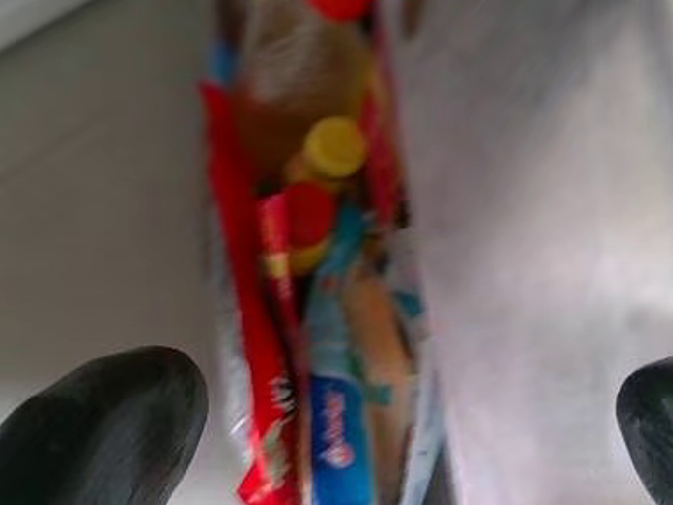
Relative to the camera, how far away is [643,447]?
95 millimetres

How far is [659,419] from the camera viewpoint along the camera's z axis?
0.294 ft

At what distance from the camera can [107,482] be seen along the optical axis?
2.82 inches

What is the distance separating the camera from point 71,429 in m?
0.071

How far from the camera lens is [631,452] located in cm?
10.0

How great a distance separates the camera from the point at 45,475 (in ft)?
0.211

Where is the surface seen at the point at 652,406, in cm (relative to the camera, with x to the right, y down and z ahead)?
(4.2, 2.0, 9.1)

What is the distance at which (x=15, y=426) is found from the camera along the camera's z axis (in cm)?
7.2

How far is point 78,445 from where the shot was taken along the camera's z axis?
69mm

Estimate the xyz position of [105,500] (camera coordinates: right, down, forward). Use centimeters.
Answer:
(-2.3, 2.5, 7.1)

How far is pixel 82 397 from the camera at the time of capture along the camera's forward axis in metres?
0.077
